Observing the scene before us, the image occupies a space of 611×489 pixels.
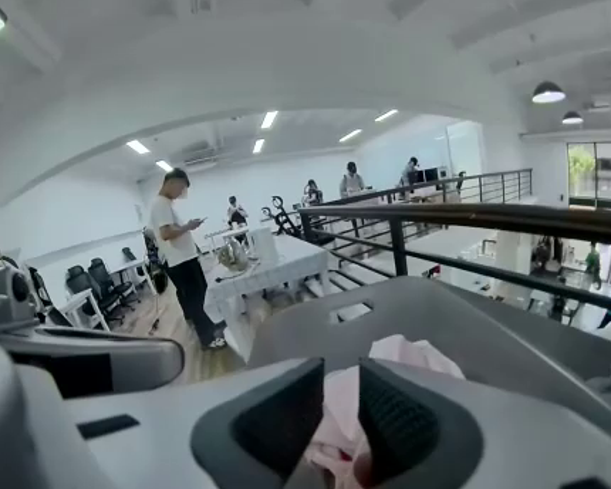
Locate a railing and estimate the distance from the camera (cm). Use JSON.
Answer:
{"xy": [526, 225], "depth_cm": 41.5}

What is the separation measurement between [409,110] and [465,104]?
5.016 feet

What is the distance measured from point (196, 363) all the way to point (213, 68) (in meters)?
2.92

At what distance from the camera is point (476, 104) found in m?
3.03

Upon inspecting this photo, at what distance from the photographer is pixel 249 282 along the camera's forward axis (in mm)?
1313

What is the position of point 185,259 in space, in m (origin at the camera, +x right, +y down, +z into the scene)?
(-1.120, 0.132, 1.919)

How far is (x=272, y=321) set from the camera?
29.1cm

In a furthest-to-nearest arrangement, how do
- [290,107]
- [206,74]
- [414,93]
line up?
[414,93] → [290,107] → [206,74]

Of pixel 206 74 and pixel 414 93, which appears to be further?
pixel 414 93

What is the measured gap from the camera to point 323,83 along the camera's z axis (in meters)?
2.17

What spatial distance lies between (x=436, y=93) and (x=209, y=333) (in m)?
4.72

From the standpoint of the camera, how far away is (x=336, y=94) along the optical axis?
7.383 feet

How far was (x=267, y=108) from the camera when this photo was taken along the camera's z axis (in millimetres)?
2095

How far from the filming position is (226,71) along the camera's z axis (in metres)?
1.83

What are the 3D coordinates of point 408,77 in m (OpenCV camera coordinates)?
(1.442, -2.550, 2.511)

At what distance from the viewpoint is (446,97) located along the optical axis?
9.120ft

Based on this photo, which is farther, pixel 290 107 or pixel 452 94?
pixel 452 94

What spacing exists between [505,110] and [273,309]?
6.55 metres
